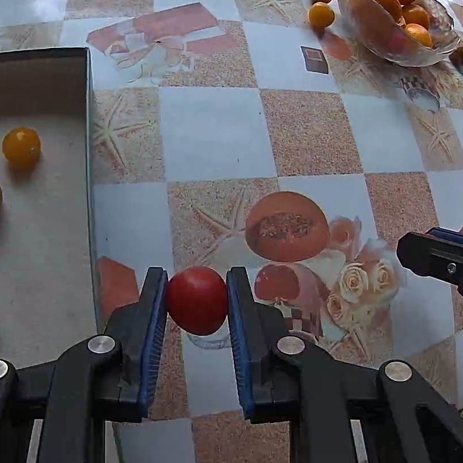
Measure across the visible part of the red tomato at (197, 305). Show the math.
Real span ≈ 2.4 cm
Endpoints: (195, 265), (199, 336)
Span in the image = √((199 - 195)² + (336 - 265)²) = 71 px
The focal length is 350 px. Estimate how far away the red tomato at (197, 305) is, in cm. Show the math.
Distance from the camera = focal length × real span / span in the image = 350 × 2.4 / 71 = 11.8 cm
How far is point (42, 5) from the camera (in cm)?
22.2
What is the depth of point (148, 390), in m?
0.07
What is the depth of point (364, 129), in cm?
23.2
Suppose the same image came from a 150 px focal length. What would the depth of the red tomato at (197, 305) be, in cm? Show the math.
Distance from the camera = focal length × real span / span in the image = 150 × 2.4 / 71 = 5.1 cm
